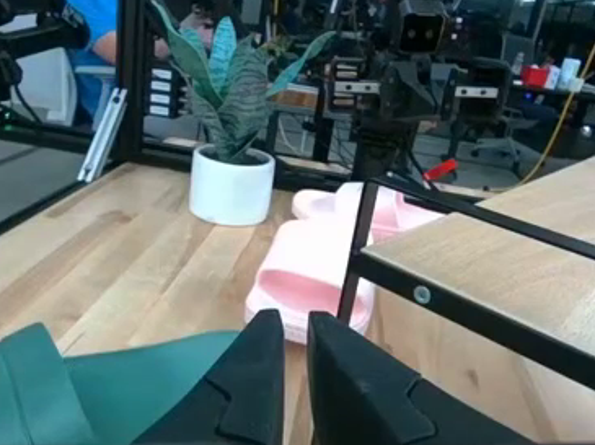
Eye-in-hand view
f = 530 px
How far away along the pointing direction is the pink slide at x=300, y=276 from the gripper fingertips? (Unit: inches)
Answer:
Around 11.7 in to go.
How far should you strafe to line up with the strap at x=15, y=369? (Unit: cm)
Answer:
About 13.1 cm to the left, I think.
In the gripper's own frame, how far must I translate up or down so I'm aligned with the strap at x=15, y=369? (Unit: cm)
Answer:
For the arm to point straight at the strap at x=15, y=369, its up/down shift in the end effector's frame is 9.7 cm down.
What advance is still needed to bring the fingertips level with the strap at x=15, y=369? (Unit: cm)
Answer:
About 12.9 cm.
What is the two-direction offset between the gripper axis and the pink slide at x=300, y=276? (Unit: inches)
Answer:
Shift 1.0 in to the right and 4.8 in down.
